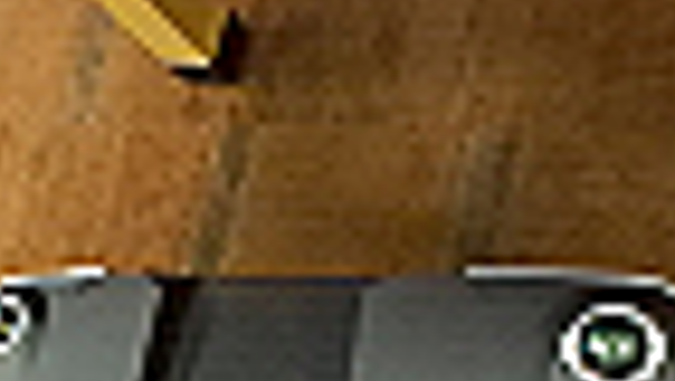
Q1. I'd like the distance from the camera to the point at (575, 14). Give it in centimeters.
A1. Looks like 98.6 cm.

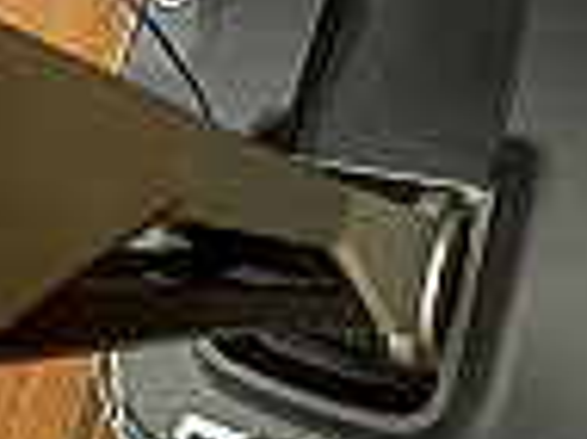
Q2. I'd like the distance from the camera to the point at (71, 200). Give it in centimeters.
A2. Looks like 14.8 cm.

